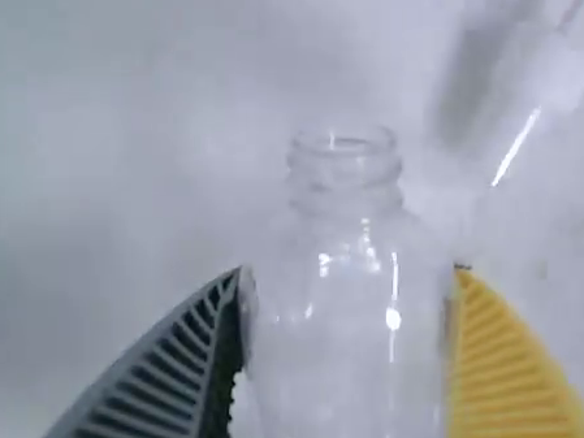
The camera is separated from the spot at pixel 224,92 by 16.3 cm.
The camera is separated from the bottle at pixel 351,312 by 12.8 cm.
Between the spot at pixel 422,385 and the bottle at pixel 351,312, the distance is 2.3 cm.
